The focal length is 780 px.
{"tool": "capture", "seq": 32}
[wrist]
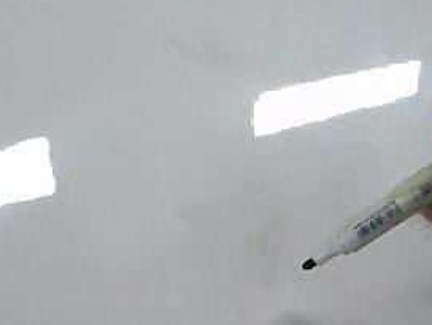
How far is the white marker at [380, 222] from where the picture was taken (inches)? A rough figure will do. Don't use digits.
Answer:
fourteen inches
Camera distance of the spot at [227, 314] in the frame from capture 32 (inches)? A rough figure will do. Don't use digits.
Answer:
fifteen inches
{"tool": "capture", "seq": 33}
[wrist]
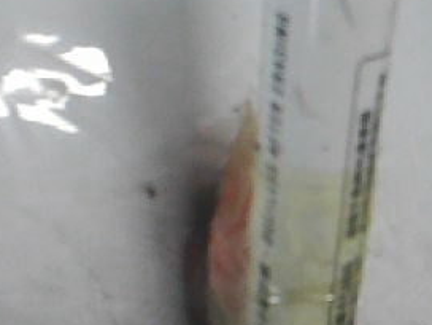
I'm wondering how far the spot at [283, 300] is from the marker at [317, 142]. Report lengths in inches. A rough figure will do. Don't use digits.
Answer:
one inch
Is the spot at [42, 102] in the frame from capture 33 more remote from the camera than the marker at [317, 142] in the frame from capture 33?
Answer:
yes
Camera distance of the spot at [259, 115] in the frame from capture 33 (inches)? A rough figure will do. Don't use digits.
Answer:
four inches
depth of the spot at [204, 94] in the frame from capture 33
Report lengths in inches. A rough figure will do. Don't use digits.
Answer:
five inches
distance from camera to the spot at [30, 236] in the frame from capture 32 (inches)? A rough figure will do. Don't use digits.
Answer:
fourteen inches
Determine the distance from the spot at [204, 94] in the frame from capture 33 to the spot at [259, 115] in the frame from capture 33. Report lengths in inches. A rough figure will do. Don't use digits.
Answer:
one inch
